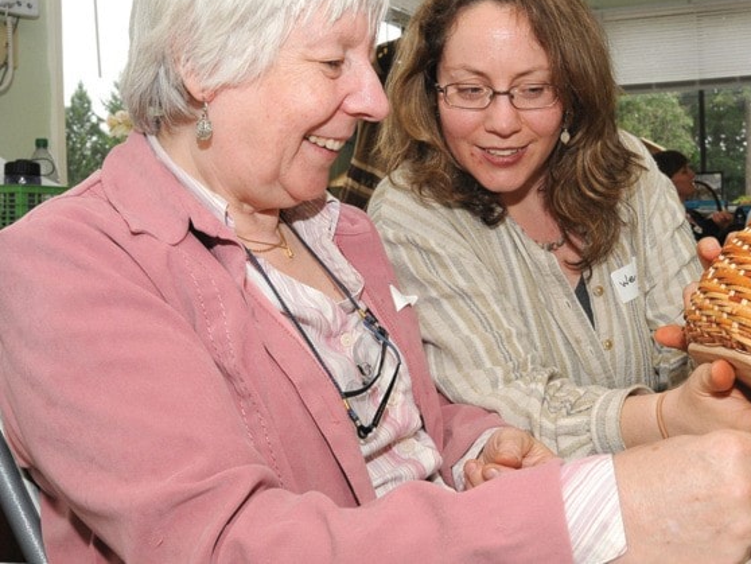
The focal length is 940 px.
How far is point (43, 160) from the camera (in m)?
3.113
